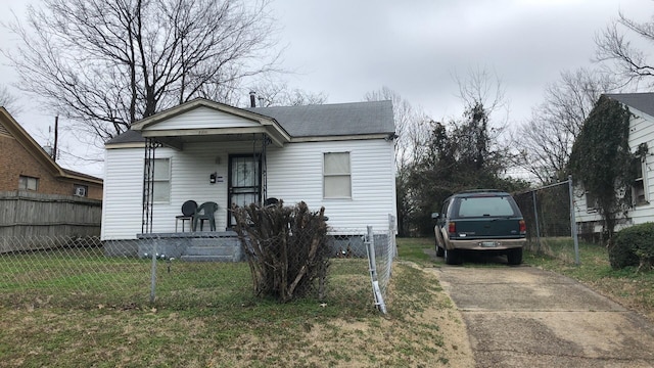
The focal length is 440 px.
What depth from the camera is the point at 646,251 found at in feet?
23.5

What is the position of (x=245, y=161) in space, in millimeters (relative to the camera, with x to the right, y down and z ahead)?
(-2335, -661, 12508)

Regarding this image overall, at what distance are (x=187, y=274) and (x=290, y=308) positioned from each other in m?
3.44

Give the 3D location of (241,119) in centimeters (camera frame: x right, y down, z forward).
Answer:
(-213, -162, 1087)

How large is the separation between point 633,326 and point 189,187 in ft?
35.0

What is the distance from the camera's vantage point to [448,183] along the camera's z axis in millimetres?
17156

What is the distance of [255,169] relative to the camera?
11.8 metres

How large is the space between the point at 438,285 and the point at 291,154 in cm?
624

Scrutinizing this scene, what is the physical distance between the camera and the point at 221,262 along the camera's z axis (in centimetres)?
966

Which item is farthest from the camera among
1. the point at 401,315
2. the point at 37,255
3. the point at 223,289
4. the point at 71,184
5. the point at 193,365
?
the point at 71,184

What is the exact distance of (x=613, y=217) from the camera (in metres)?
13.0

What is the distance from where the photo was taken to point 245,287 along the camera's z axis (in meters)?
6.04

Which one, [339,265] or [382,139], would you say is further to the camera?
[382,139]

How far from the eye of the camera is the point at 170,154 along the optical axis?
41.6 ft

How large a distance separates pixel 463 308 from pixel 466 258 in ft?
17.3

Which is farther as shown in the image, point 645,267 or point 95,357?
point 645,267

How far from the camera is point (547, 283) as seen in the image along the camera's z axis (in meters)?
7.34

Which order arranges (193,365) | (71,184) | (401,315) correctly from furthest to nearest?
(71,184), (401,315), (193,365)

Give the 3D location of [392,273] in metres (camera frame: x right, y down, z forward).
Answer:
(1.17, 1.59, 7.72)

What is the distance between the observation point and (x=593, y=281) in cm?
719

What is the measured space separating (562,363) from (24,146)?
67.3 feet

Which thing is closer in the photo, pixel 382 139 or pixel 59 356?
pixel 59 356

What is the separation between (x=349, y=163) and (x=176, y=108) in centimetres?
471
